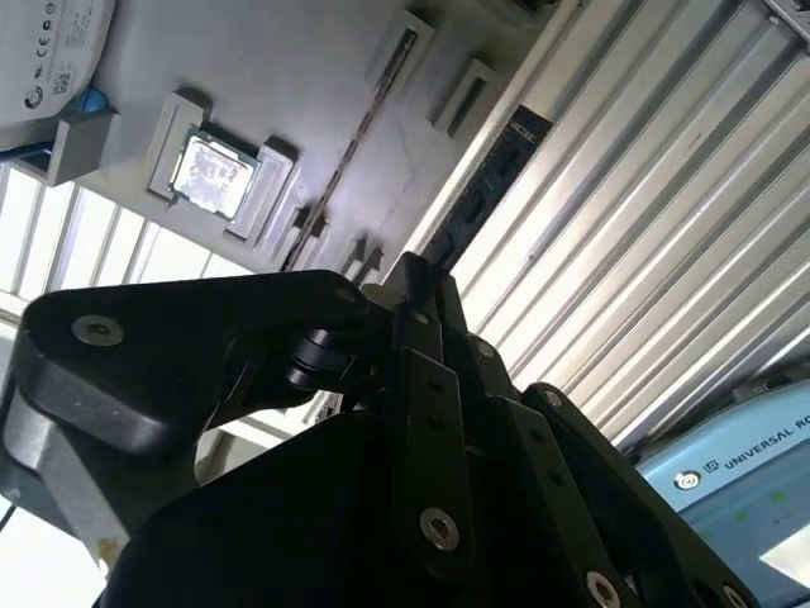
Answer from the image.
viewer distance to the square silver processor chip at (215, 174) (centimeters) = 24.7
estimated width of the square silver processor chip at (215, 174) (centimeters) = 3.6
